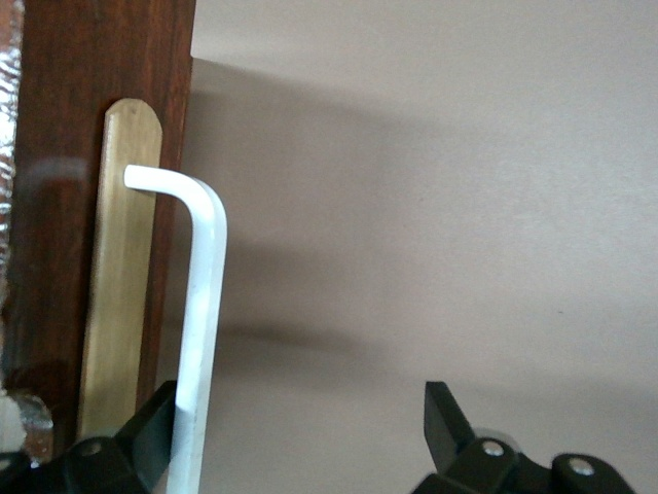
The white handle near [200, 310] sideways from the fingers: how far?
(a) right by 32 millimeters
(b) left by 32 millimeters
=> (b) left by 32 millimeters
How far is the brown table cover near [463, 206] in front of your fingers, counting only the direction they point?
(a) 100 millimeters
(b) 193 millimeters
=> (a) 100 millimeters
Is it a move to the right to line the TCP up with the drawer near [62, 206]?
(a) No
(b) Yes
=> (a) No
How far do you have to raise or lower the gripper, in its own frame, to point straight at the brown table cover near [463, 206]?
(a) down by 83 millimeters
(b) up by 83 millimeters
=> (b) up by 83 millimeters
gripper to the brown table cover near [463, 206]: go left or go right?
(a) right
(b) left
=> (a) right
